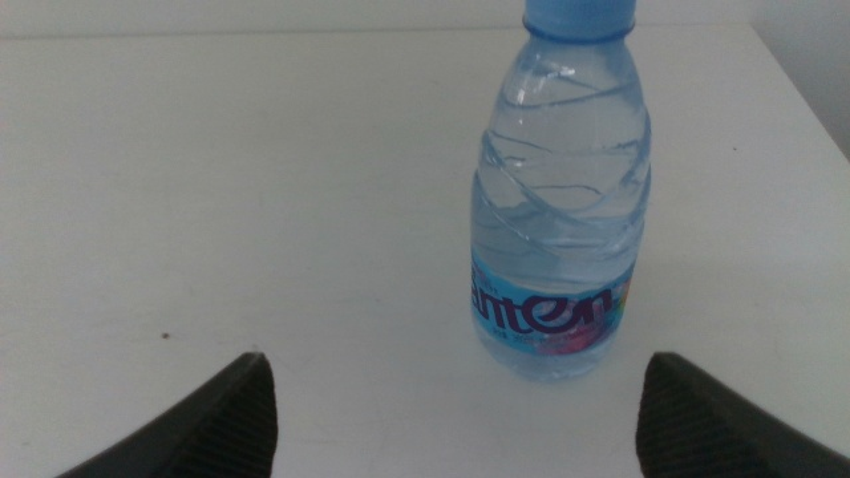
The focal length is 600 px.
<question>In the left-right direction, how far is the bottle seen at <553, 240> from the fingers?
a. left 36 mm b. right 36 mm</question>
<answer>b. right 36 mm</answer>
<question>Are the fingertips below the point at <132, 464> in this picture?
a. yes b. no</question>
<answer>b. no</answer>
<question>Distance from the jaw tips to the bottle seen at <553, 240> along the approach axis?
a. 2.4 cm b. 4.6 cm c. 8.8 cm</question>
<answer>c. 8.8 cm</answer>
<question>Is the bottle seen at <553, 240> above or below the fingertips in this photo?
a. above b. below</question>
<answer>a. above</answer>
